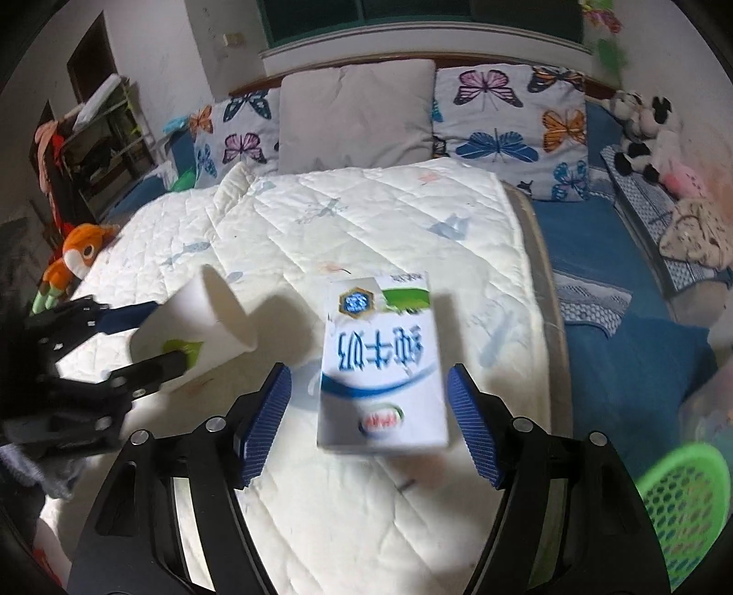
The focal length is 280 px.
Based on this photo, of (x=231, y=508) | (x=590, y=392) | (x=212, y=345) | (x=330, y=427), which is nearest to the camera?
(x=231, y=508)

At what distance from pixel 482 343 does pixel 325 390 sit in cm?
11.3

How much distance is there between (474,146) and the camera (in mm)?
756

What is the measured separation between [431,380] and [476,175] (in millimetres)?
297

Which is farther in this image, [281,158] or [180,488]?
[281,158]

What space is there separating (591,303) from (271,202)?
0.668 metres

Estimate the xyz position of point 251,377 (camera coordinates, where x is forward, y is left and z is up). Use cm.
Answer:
(19.5, 8.9, -6.2)

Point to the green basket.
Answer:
[677,508]

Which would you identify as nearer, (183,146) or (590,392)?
(590,392)

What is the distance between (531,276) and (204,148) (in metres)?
1.325

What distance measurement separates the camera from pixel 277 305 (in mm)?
237

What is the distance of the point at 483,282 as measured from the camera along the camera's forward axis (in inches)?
8.58

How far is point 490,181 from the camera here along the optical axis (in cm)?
31.4

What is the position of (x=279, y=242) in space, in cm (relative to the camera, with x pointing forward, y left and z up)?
(29.4, 9.7, 5.7)

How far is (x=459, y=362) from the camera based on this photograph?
180mm

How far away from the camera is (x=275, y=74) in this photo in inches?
53.28

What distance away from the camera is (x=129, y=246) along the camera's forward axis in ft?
1.303

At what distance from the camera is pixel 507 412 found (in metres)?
0.080
